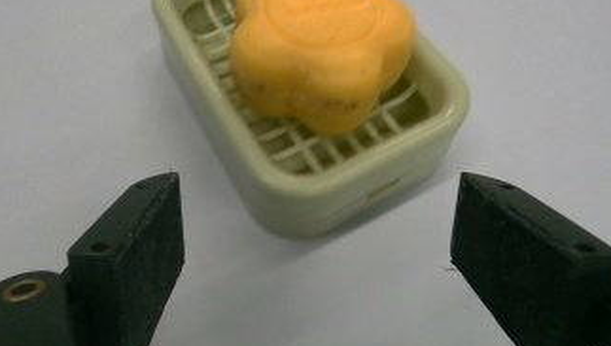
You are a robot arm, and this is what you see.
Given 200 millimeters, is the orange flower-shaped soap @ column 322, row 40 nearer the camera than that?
Yes
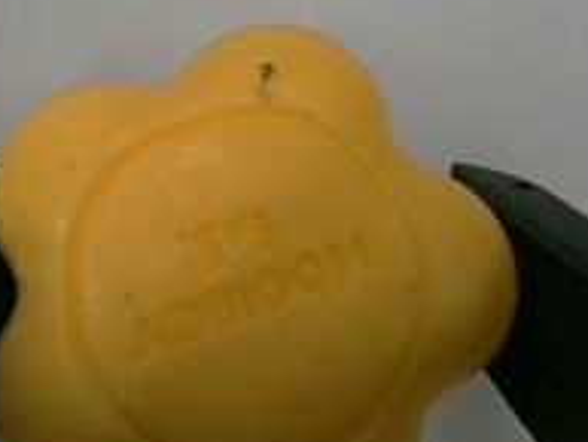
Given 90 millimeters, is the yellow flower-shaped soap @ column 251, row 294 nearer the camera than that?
Yes
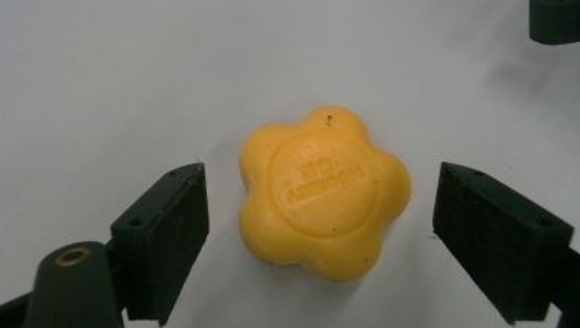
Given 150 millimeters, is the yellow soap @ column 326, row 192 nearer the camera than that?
Yes
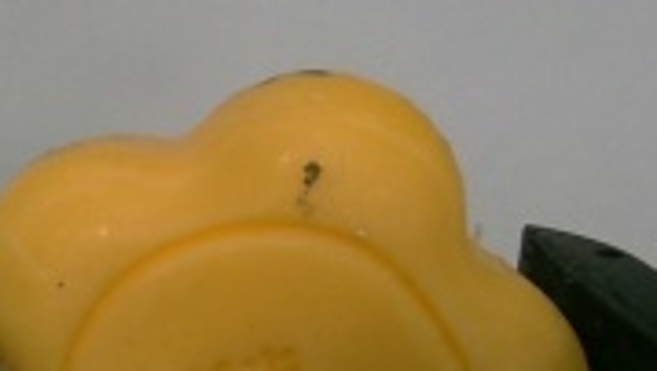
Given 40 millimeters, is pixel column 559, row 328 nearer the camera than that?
No
